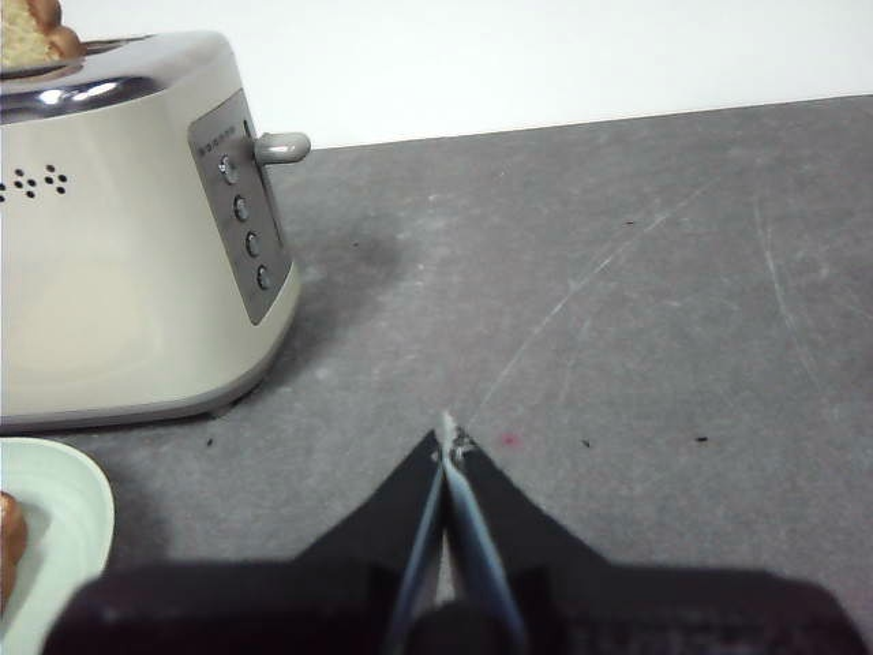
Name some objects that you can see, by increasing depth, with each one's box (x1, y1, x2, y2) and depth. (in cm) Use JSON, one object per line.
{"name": "cream toaster", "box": [0, 33, 310, 434], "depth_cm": 28.6}
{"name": "light green plate", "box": [0, 438, 115, 655], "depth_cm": 28.9}

